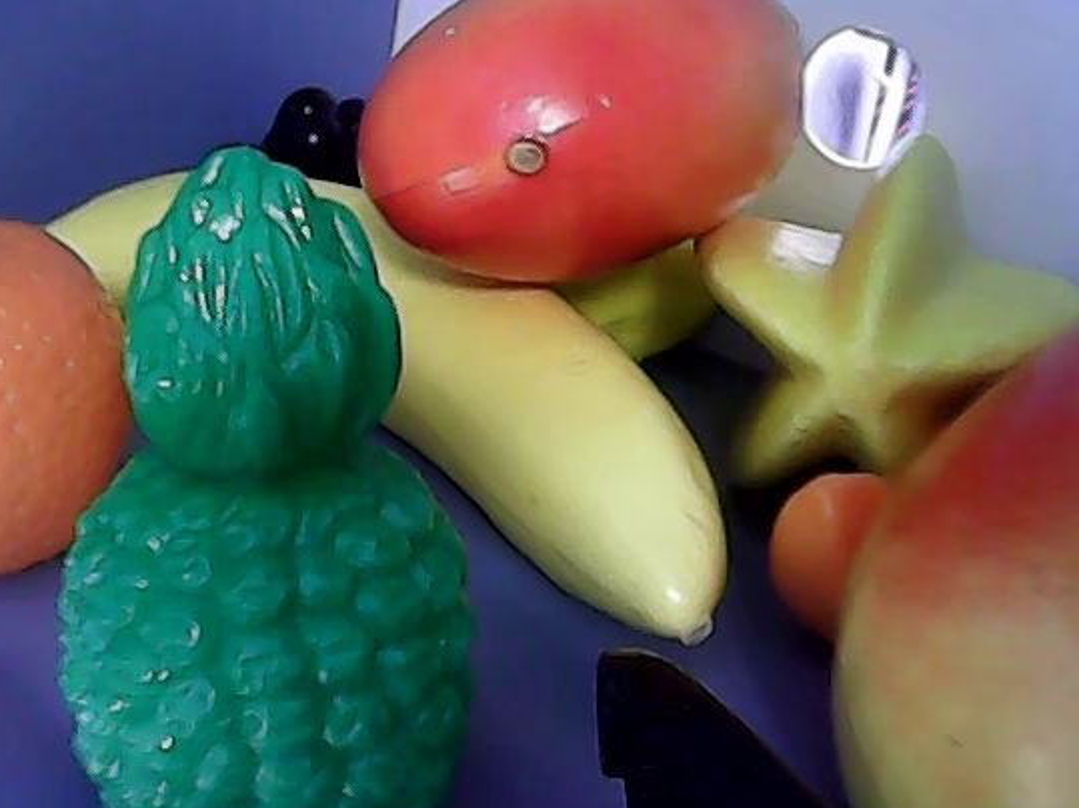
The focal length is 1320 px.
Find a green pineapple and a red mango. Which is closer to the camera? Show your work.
Green pineapple: pixel (269, 627), depth ≈ 11.9 cm
Red mango: pixel (589, 117), depth ≈ 20.9 cm
Comparison: 11.9 < 20.9
Closer: green pineapple
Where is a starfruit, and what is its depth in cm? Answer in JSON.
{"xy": [879, 317], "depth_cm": 20.2}
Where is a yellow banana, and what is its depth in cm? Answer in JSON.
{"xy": [539, 447], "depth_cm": 20.4}
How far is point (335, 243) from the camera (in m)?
0.121
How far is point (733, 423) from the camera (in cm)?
27.9
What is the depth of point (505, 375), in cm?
21.6
